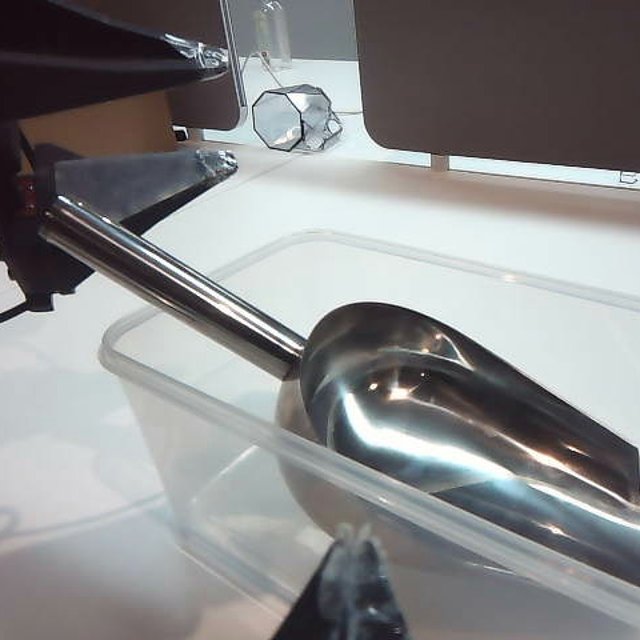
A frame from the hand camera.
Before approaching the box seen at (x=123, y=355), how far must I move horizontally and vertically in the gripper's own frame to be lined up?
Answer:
left: 100 millimeters, then down: 50 millimeters
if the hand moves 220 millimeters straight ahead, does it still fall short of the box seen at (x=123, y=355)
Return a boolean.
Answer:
false
